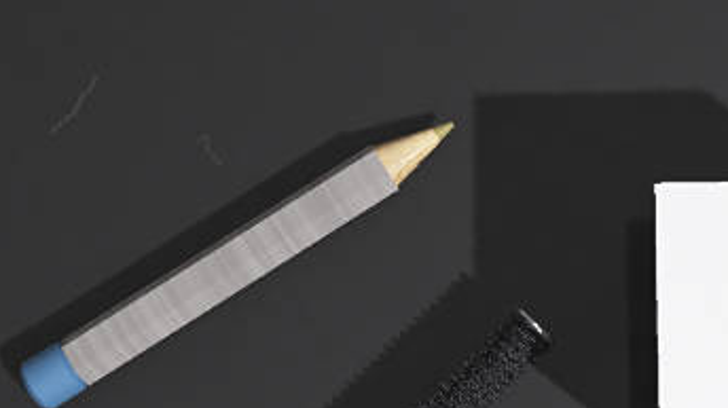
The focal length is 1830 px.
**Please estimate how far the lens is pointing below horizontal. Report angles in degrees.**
75 deg

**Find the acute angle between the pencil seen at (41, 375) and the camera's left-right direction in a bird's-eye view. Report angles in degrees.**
31 deg

